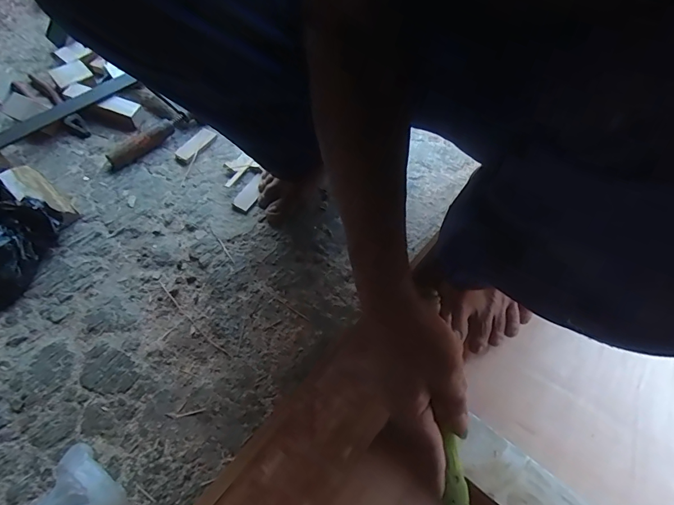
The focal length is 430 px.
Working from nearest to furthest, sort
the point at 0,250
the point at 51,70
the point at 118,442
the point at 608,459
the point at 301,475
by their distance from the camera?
the point at 301,475, the point at 608,459, the point at 118,442, the point at 0,250, the point at 51,70

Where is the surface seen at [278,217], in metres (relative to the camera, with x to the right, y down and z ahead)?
(-0.086, -0.050, 0.630)

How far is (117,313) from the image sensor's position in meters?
0.557

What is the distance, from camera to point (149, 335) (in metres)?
0.550

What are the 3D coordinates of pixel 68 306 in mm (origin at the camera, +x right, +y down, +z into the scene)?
(-352, 71, 561)

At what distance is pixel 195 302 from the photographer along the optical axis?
57.6 cm

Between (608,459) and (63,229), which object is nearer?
(608,459)

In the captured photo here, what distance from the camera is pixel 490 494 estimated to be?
0.376m

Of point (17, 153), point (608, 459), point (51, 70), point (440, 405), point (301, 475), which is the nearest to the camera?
point (440, 405)

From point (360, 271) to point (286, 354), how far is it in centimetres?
23.6

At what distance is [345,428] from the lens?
397mm

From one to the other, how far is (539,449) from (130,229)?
585 millimetres

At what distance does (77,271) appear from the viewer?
58.8 cm

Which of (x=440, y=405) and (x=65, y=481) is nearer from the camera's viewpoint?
(x=440, y=405)

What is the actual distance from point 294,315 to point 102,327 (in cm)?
24.5

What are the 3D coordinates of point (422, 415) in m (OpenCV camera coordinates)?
(0.063, 0.121, 0.322)

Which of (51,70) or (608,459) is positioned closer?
(608,459)

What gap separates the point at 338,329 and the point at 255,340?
0.105m

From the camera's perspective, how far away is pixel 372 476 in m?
0.404

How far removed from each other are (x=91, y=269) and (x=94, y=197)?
0.129m

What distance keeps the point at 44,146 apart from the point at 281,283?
1.558 feet

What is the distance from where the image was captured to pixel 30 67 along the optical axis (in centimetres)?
80.5

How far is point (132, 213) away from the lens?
0.644m
